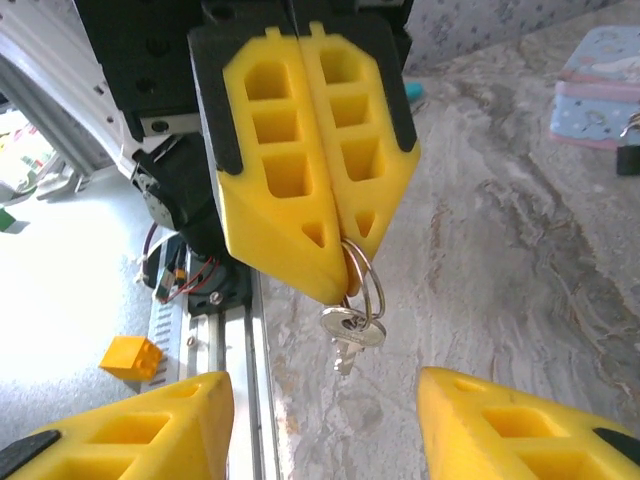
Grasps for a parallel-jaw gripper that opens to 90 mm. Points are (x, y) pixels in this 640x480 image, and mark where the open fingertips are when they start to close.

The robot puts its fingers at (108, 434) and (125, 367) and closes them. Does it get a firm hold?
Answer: No

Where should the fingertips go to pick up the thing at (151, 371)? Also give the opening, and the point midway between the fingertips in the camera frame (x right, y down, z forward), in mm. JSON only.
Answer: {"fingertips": [[112, 394], [164, 335]], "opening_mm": 69, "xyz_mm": [-180, 122, 384]}

